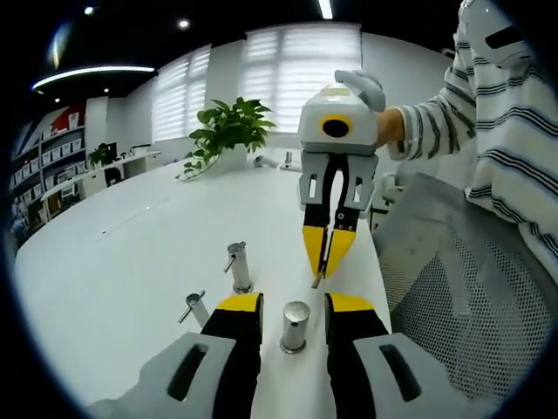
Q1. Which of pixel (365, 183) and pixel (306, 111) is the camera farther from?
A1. pixel (365, 183)

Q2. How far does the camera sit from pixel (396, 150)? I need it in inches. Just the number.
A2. 9.7

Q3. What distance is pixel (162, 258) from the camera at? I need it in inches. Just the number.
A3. 9.5

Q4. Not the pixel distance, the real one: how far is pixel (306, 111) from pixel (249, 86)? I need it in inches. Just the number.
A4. 109.2

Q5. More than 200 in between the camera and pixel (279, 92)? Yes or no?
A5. no

